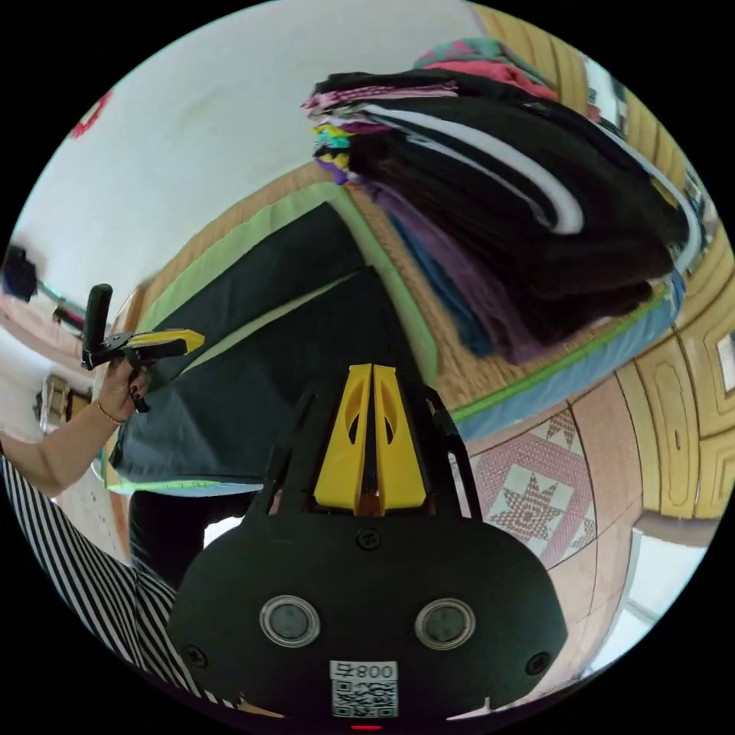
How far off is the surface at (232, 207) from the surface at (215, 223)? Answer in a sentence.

They're about 5.0 in apart.

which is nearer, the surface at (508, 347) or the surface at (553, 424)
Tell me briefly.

The surface at (508, 347).

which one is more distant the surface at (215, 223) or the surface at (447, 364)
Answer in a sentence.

The surface at (215, 223) lies farther out.

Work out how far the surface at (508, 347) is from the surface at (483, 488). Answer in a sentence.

That's roughly 38.9 in.

